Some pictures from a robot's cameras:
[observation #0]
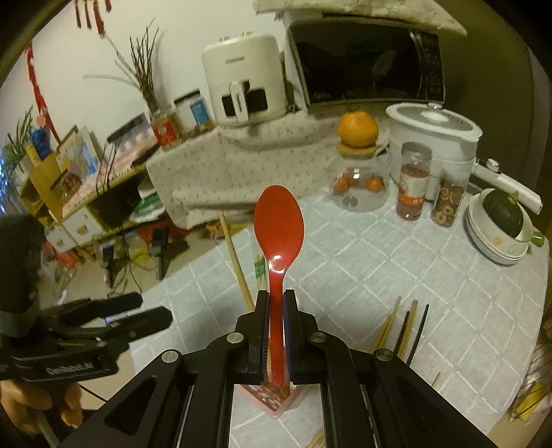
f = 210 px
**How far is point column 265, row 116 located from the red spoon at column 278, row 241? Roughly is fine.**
About 55 cm apart.

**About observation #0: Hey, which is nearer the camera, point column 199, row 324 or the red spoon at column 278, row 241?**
Going with the red spoon at column 278, row 241.

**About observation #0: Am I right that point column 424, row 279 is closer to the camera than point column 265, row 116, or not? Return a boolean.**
true

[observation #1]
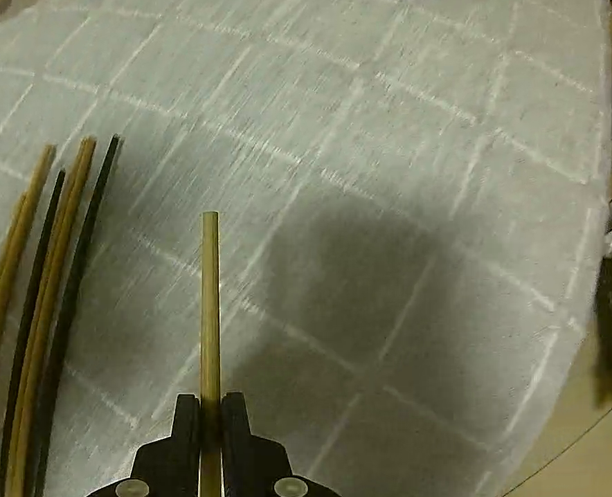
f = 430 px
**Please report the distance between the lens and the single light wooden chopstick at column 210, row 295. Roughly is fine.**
I'd say 13 cm.

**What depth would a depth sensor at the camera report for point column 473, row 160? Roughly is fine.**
It's 21 cm away.

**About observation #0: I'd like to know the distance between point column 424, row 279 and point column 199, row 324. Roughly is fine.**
Looks like 38 cm.

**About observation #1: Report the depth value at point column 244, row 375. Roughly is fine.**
Looks like 18 cm.

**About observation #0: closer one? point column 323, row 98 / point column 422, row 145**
I'd say point column 422, row 145.

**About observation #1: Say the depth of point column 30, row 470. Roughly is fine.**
It's roughly 15 cm from the lens.

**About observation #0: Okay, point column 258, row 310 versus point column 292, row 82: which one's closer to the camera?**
The nearer one is point column 258, row 310.

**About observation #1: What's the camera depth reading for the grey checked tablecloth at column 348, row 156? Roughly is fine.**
The depth is 21 cm.

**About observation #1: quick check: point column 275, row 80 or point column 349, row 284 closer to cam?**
I'd say point column 349, row 284.

